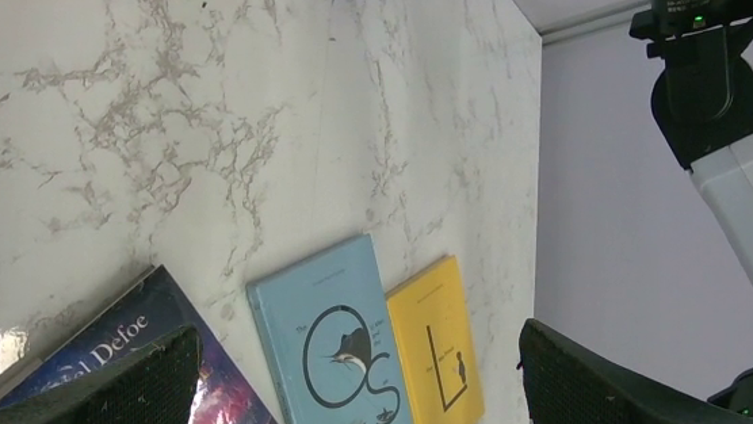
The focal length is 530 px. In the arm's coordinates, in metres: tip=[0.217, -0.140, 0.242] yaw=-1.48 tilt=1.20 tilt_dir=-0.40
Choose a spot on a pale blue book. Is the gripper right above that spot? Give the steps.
Pale blue book: pixel (321, 316)
Where the gripper would land: (40, 323)
Offset right in the image ≈ 0.216 m
Offset up in the image ≈ 0.003 m
Image right, in the arm's axes = (cos(yaw), sin(yaw)) = (cos(-1.48), sin(-1.48)) = (0.091, -0.996)
Image up, in the arm's axes = (-sin(yaw), cos(yaw)) = (0.996, 0.091)
Move = offset right × image right + offset up × image up = 0.216 × (0.091, -0.996) + 0.003 × (0.996, 0.091) = (0.023, -0.215) m
Target = tip + move = (0.217, -0.140) + (0.023, -0.215) = (0.240, -0.355) m
Distance to move = √(0.023² + (-0.215)²) = 0.216 m
Lined up (within 0.02 m)? 0.216 ≥ 0.02, so no
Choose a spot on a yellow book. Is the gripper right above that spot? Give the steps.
Yellow book: pixel (427, 306)
Where the gripper would land: (40, 323)
Offset right in the image ≈ 0.382 m
Offset up in the image ≈ 0.013 m
Image right, in the arm's axes = (cos(yaw), sin(yaw)) = (cos(-1.48), sin(-1.48)) = (0.091, -0.996)
Image up, in the arm's axes = (-sin(yaw), cos(yaw)) = (0.996, 0.091)
Move = offset right × image right + offset up × image up = 0.382 × (0.091, -0.996) + 0.013 × (0.996, 0.091) = (0.048, -0.379) m
Target = tip + move = (0.217, -0.140) + (0.048, -0.379) = (0.265, -0.519) m
Distance to move = √(0.048² + (-0.379)²) = 0.382 m
Lined up (within 0.02 m)? 0.382 ≥ 0.02, so no
